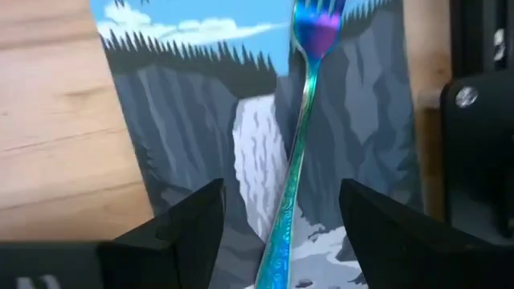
What's the hand-relative offset to the waterfall picture card seen at <201, 105>, in cm? Leave out the unit. Positive means right and up and forward.
(-3.9, 2.8, 3.6)

lateral/vertical alignment correction for the fork seen at <304, 120>
(Unit: cm) Leave out the unit. Use signs: + is right and up.
(1.5, 1.9)

In the approach direction, what's the distance between the fingertips and the fork seen at <304, 120>, in cm? Leave out the unit.
4.0

